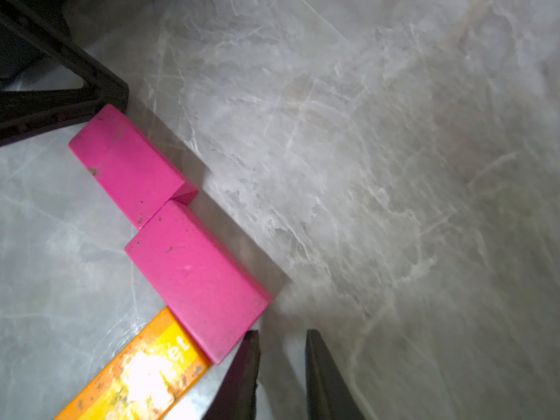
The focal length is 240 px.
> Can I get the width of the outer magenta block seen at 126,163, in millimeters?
29 mm
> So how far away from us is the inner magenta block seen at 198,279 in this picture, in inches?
3.7 in
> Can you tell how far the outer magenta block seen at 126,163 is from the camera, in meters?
0.109 m
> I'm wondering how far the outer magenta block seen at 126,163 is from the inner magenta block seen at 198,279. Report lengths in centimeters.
6.2 cm
